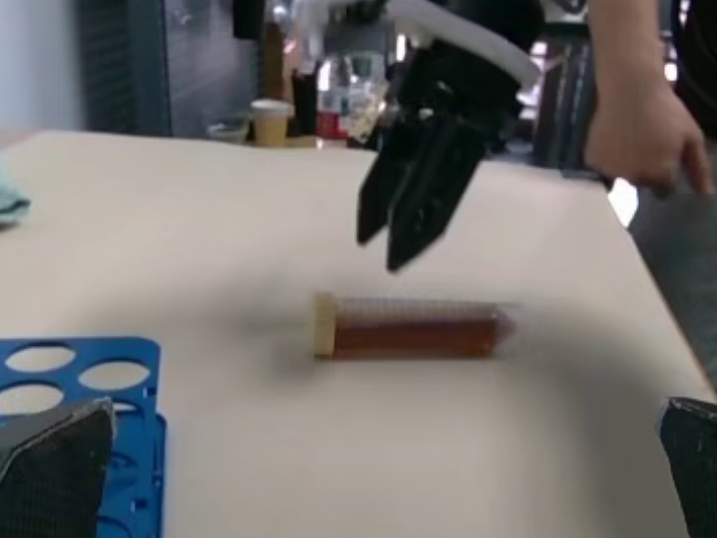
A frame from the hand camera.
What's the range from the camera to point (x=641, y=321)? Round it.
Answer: 0.48 m
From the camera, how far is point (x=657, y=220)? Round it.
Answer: 0.88 m
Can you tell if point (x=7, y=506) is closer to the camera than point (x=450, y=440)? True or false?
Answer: True
